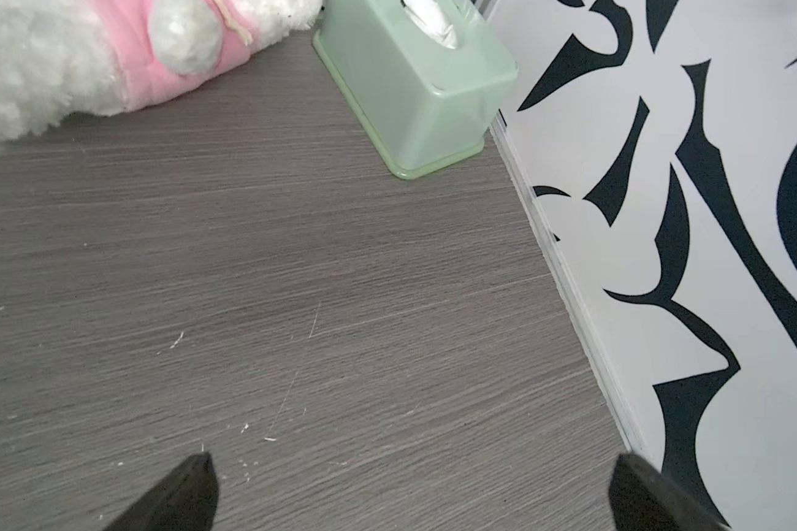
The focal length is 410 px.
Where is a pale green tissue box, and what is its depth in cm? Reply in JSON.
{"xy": [421, 91], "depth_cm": 33.7}
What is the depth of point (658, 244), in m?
0.399
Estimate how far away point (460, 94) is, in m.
0.342
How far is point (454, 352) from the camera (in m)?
0.337
